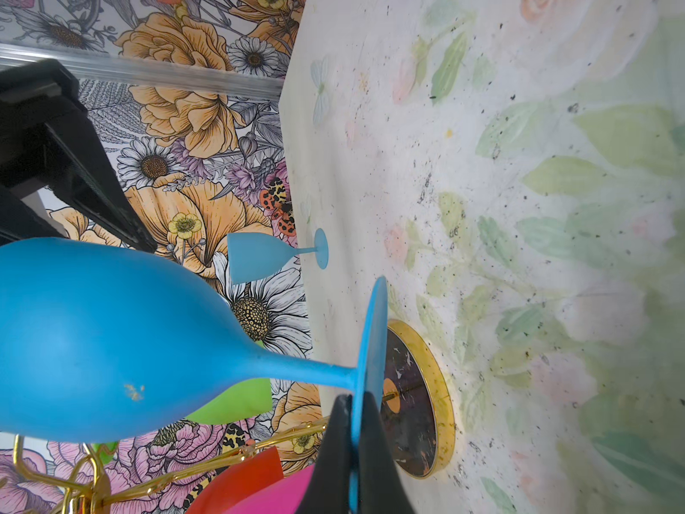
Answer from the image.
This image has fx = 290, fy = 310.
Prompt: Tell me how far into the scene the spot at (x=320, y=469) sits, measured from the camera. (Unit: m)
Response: 0.068 metres

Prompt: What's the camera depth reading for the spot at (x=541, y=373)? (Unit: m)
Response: 0.192 metres

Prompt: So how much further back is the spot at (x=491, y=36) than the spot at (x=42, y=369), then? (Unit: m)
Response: 0.103 metres

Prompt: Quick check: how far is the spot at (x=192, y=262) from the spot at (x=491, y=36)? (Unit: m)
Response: 0.677 metres

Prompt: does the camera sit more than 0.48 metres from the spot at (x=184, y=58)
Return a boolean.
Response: true

